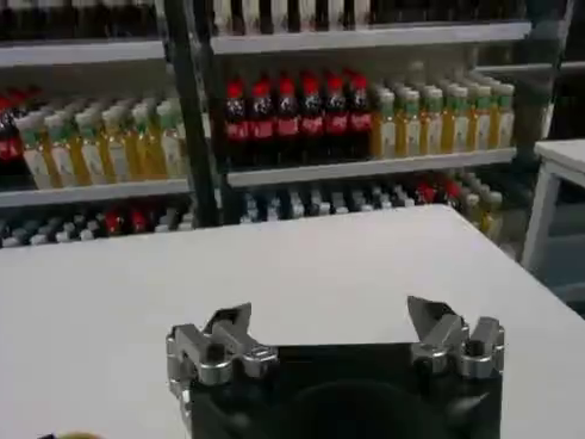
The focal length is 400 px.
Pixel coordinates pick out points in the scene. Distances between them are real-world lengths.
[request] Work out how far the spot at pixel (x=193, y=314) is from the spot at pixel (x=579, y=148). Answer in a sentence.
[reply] That's roughly 1.039 m.
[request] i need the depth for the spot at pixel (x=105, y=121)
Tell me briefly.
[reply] Approximately 1.107 m.
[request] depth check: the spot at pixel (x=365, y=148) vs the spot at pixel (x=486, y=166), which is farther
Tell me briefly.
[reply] The spot at pixel (x=486, y=166), by depth.
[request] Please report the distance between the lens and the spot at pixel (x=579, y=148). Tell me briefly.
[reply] About 0.968 m.
